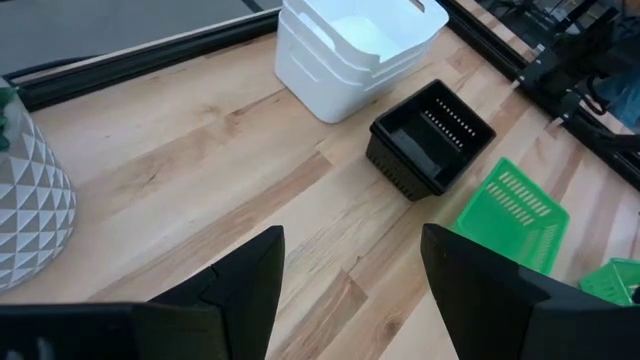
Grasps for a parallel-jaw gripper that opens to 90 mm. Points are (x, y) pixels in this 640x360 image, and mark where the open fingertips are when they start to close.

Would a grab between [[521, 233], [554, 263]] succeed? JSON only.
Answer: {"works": true}

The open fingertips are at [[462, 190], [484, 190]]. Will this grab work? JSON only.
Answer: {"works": false, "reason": "off_balance"}

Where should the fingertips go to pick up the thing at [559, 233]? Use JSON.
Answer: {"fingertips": [[458, 191], [474, 206]]}

